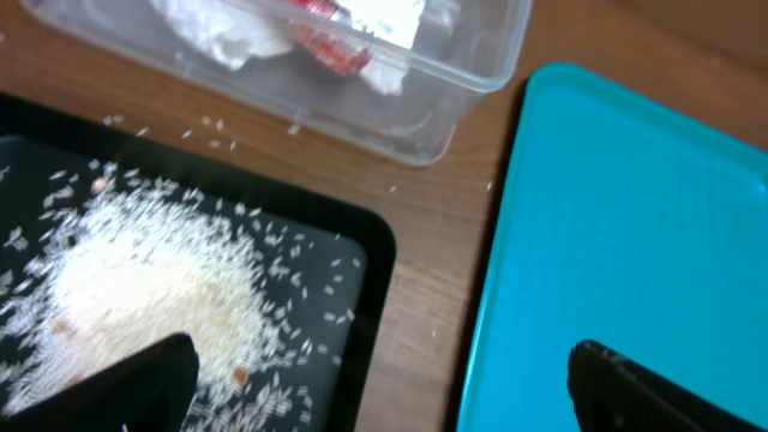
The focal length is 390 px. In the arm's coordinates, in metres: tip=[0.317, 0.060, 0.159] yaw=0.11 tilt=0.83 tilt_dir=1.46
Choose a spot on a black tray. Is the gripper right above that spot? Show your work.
Black tray: pixel (52, 142)
Where the gripper would land: (319, 356)
Offset right in the picture ≈ -0.178 m
Offset up in the picture ≈ 0.126 m
Picture right, in the arm's axes = (cos(yaw), sin(yaw)) = (cos(0.11), sin(0.11)) = (0.994, 0.110)
Picture up, in the arm's axes = (-sin(yaw), cos(yaw)) = (-0.110, 0.994)
Move = offset right * picture right + offset up * picture up = -0.178 * (0.994, 0.110) + 0.126 * (-0.110, 0.994) = (-0.191, 0.106) m
New position = tip + move = (0.317, 0.060) + (-0.191, 0.106) = (0.126, 0.166) m
Distance to move = sqrt((-0.191)^2 + 0.106^2) = 0.218 m
Lined up (within 0.02 m)? 0.218 >= 0.02, so no
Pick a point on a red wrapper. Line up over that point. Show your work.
Red wrapper: pixel (348, 54)
Where the gripper would land: (319, 356)
Offset right in the picture ≈ -0.002 m
Offset up in the picture ≈ 0.161 m
Picture right, in the arm's axes = (cos(yaw), sin(yaw)) = (cos(0.11), sin(0.11)) = (0.994, 0.110)
Picture up, in the arm's axes = (-sin(yaw), cos(yaw)) = (-0.110, 0.994)
Move = offset right * picture right + offset up * picture up = -0.002 * (0.994, 0.110) + 0.161 * (-0.110, 0.994) = (-0.020, 0.160) m
New position = tip + move = (0.317, 0.060) + (-0.020, 0.160) = (0.297, 0.220) m
Distance to move = sqrt((-0.020)^2 + 0.160^2) = 0.161 m
Lined up to begin with (within 0.02 m)? 0.161 >= 0.02, so no
